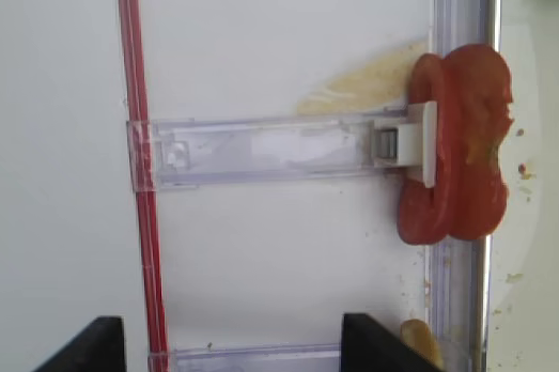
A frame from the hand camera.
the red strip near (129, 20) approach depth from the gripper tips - 19.9 centimetres
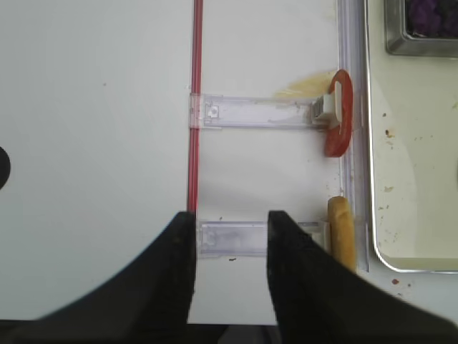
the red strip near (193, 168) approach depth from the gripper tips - 24.2 centimetres
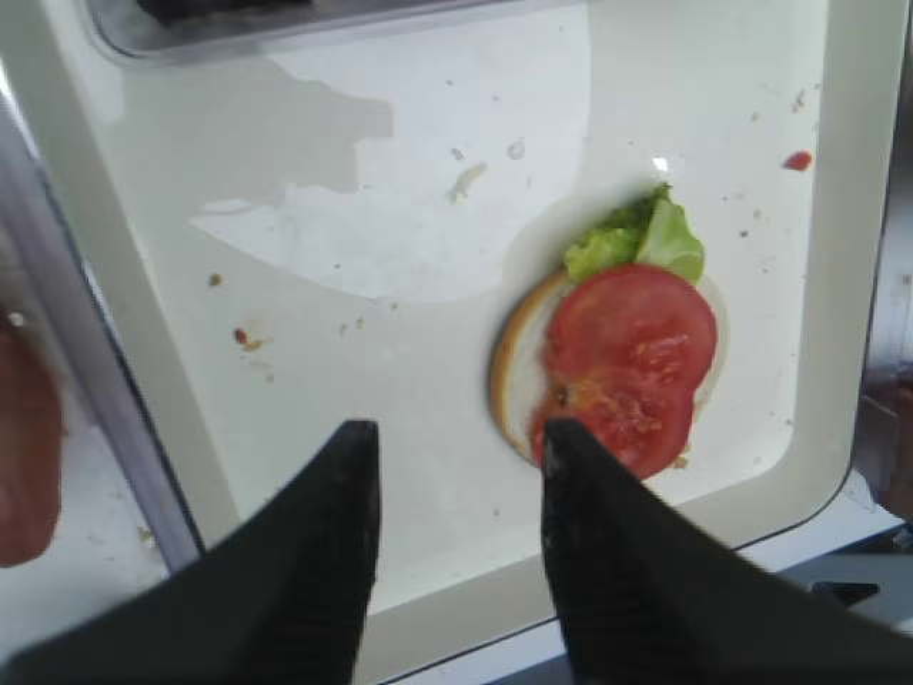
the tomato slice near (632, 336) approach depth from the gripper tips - 10.9 centimetres
